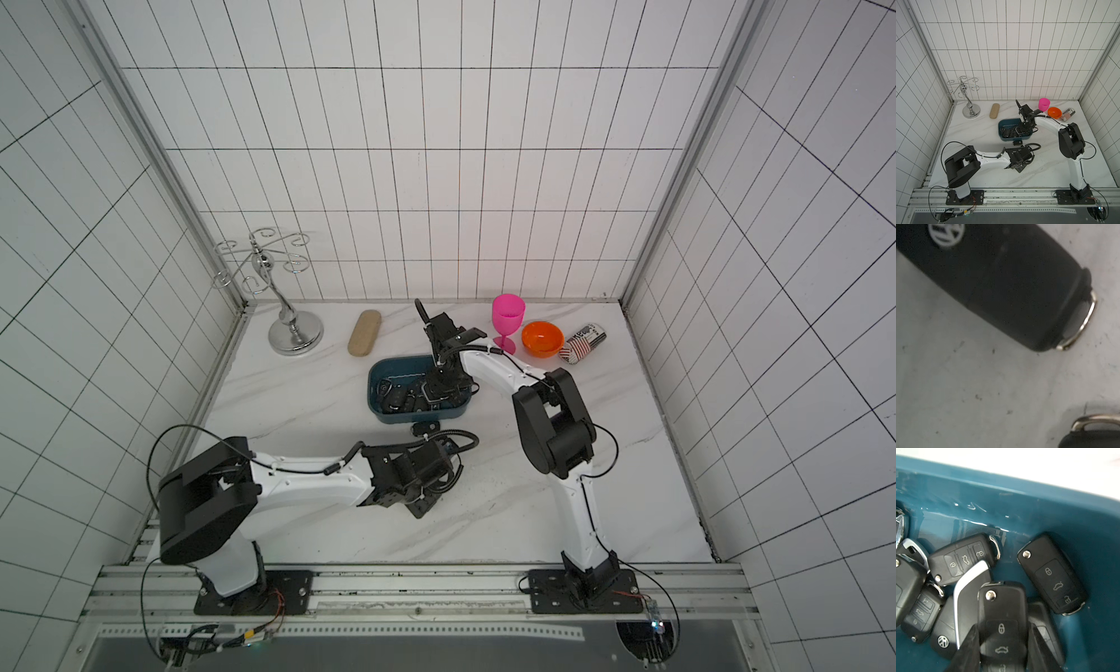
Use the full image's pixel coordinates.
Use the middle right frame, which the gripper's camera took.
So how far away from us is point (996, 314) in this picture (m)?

0.085 meters

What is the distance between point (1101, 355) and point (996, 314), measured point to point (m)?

0.036 meters

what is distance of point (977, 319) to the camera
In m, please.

0.103 meters

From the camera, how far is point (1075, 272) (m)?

0.075 meters

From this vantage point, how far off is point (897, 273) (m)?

0.115 meters

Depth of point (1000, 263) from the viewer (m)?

0.083 meters

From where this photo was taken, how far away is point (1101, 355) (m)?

0.086 meters

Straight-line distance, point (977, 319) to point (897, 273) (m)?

0.033 meters

